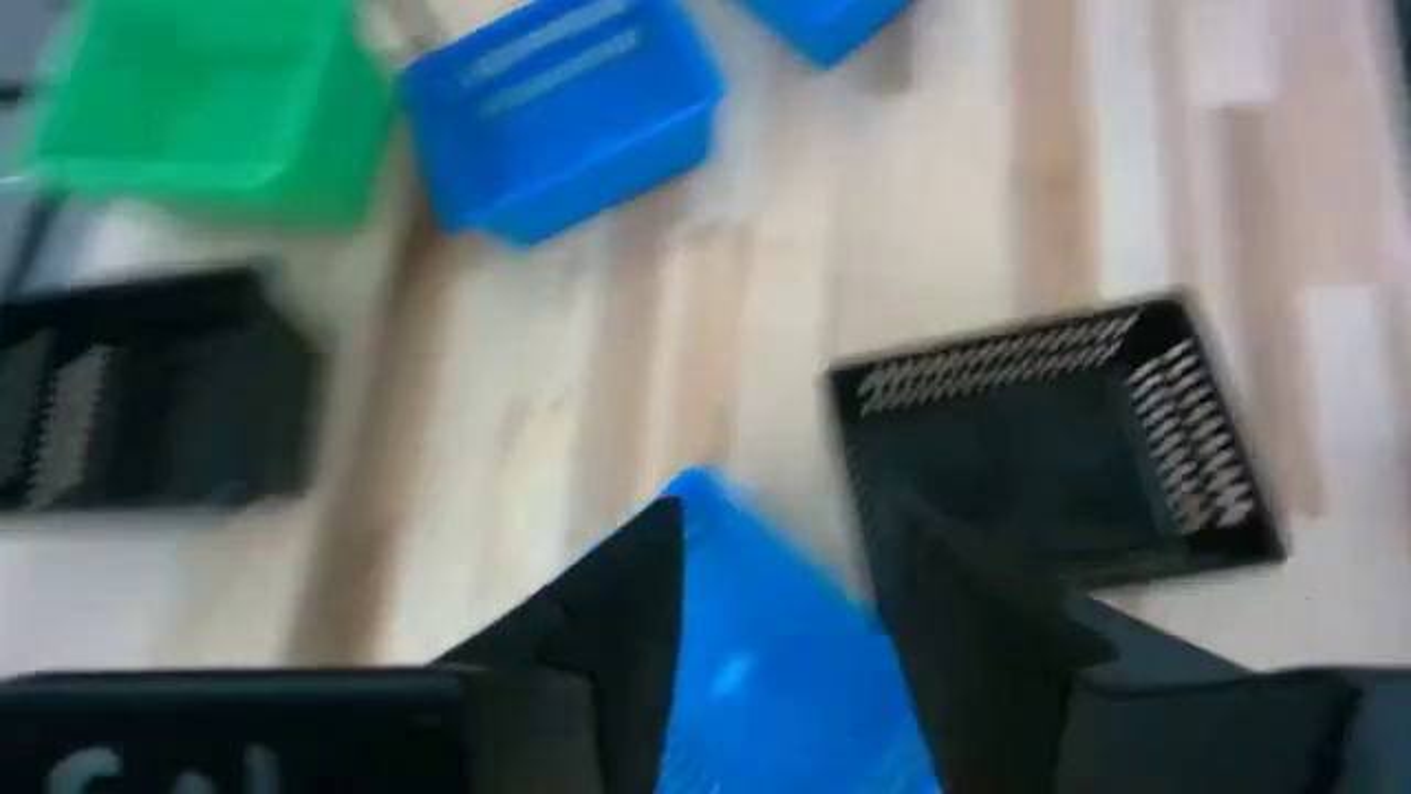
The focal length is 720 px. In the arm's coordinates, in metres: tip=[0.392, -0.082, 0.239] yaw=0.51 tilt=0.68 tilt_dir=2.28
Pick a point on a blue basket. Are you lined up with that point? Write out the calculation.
Blue basket: at (561, 106)
Spot straight below the gripper: (816, 601)
Error right in the image ≈ -0.145 m
Error up in the image ≈ 0.301 m
Image right, in the arm's axes = (cos(yaw), sin(yaw)) = (cos(0.51), sin(0.51)) = (0.873, 0.488)
Image up, in the arm's axes = (-sin(yaw), cos(yaw)) = (-0.488, 0.873)
Move = error right × image right + error up × image up = -0.145 × (0.873, 0.488) + 0.301 × (-0.488, 0.873) = (-0.273, 0.192) m
New position = tip + move = (0.392, -0.082) + (-0.273, 0.192) = (0.119, 0.110) m
Distance to move = √((-0.273)² + 0.192²) = 0.334 m
Lined up (within 0.02 m)? 0.334 ≥ 0.02, so no
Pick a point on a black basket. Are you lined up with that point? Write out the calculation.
Black basket: at (1050, 422)
Spot straight below the gripper: (816, 601)
Error right in the image ≈ 0.114 m
Error up in the image ≈ 0.081 m
Image right, in the arm's axes = (cos(yaw), sin(yaw)) = (cos(0.51), sin(0.51)) = (0.873, 0.488)
Image up, in the arm's axes = (-sin(yaw), cos(yaw)) = (-0.488, 0.873)
Move = error right × image right + error up × image up = 0.114 × (0.873, 0.488) + 0.081 × (-0.488, 0.873) = (0.060, 0.126) m
New position = tip + move = (0.392, -0.082) + (0.060, 0.126) = (0.452, 0.044) m
Distance to move = √(0.060² + 0.126²) = 0.140 m
Lined up (within 0.02 m)? 0.140 ≥ 0.02, so no
